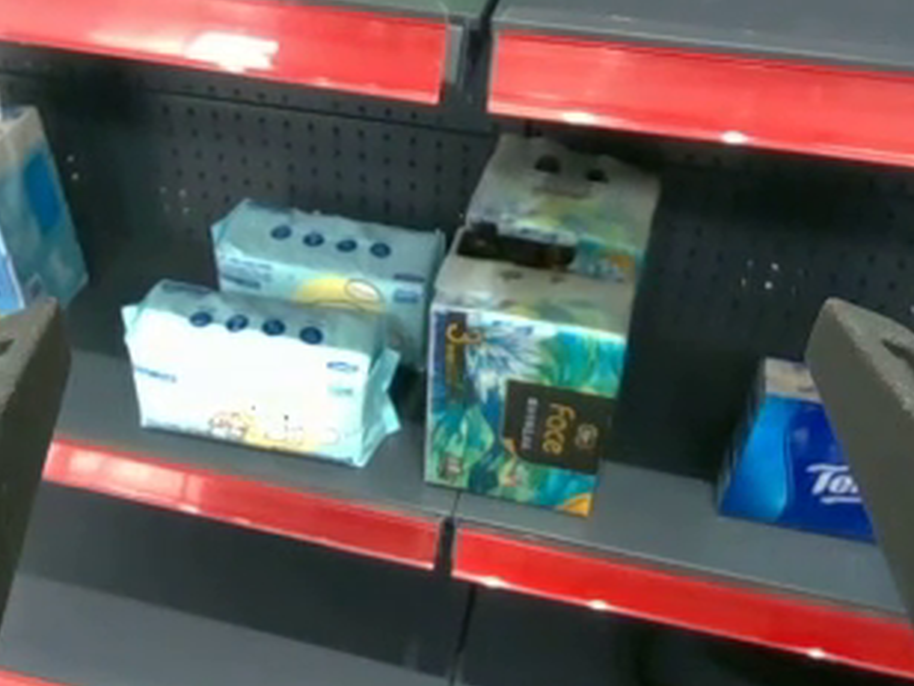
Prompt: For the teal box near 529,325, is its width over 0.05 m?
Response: Yep

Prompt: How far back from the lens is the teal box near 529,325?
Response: ~0.625 m

